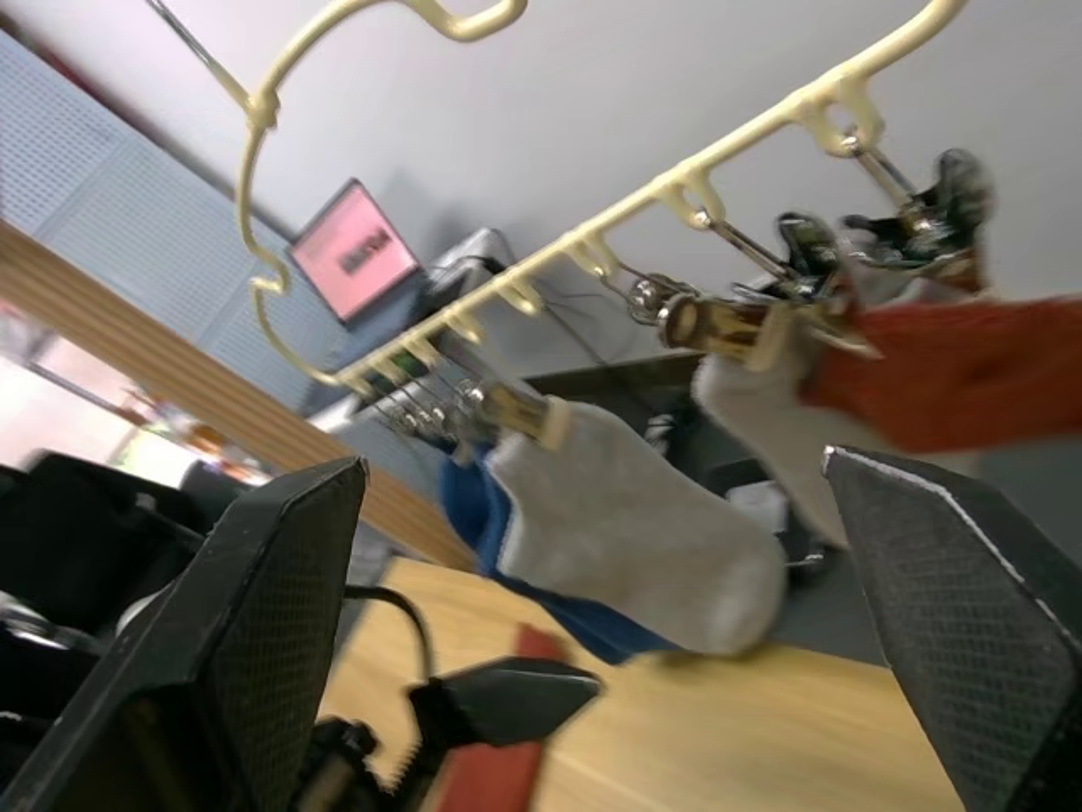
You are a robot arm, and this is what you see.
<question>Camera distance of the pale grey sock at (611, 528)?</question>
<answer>31.7 cm from the camera.</answer>
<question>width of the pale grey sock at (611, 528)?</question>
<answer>Best guess: 7.8 cm.</answer>
